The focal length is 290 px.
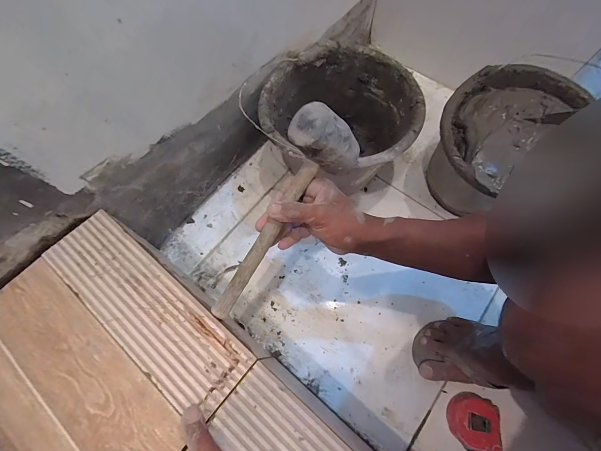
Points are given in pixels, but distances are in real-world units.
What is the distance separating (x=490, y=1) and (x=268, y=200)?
2.190 ft

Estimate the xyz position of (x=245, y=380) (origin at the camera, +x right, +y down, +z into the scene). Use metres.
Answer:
(-0.067, 0.188, 0.358)

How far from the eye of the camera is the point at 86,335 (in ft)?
1.244

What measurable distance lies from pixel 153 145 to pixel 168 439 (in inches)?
15.59

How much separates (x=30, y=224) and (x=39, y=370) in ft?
0.605

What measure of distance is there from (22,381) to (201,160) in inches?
16.27

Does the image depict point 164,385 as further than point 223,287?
No

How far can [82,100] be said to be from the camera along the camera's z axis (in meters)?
0.340

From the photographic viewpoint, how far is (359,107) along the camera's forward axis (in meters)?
0.658

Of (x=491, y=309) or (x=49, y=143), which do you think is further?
(x=491, y=309)

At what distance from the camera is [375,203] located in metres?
0.667

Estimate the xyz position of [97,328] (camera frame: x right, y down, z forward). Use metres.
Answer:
(-0.263, 0.134, 0.382)

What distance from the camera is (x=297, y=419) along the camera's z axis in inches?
13.46

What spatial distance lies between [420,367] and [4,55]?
668 mm

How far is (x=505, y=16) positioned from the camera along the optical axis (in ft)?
2.325

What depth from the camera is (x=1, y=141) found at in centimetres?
30.6

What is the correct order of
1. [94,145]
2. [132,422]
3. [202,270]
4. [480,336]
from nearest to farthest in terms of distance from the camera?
[132,422] → [94,145] → [480,336] → [202,270]

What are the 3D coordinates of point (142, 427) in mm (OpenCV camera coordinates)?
(-182, 233, 340)

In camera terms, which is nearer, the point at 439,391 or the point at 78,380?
the point at 78,380

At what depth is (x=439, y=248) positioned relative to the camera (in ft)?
1.209

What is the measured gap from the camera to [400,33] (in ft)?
2.761

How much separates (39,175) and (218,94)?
0.278 m

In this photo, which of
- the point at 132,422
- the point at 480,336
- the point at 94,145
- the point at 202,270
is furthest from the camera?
the point at 202,270
